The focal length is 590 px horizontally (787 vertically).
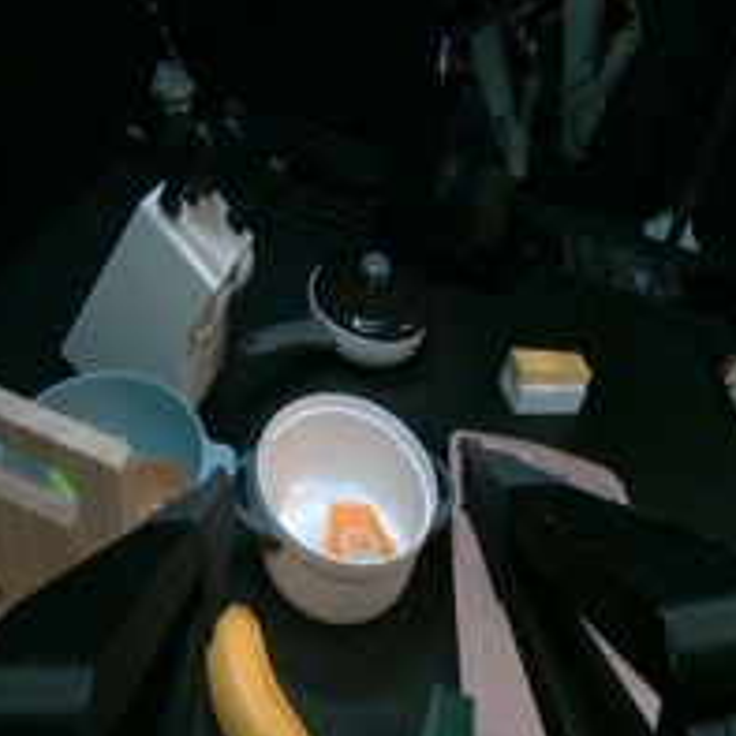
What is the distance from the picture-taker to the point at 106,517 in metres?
0.25

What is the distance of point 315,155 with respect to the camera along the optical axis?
2.611ft

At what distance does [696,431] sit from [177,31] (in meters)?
0.74

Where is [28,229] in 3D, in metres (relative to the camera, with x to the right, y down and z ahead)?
(-0.335, -0.102, 0.560)

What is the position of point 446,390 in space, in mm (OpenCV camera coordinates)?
(70, 15, 532)

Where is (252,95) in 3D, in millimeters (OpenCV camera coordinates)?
(-165, -290, 831)

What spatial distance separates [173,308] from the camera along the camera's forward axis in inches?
15.47

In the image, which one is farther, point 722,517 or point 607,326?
point 607,326

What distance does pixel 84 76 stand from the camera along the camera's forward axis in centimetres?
66.2

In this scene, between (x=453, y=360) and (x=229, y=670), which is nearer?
(x=229, y=670)

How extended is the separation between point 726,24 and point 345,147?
46.8 centimetres

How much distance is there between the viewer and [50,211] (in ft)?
1.94

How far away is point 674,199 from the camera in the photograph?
80.6 cm

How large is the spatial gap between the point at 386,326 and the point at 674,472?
27.0 cm

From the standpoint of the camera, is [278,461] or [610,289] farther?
[610,289]

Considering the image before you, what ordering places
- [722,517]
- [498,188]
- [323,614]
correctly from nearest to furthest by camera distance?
[323,614], [722,517], [498,188]

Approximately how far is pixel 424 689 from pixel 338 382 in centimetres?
22.1

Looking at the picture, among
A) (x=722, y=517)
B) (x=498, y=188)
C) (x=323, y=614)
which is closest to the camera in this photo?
(x=323, y=614)

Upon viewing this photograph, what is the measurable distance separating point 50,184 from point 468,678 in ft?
1.84

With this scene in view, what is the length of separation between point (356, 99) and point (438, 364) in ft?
1.25

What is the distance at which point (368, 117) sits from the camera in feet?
2.67

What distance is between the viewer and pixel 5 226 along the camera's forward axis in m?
0.55

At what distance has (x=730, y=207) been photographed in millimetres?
797
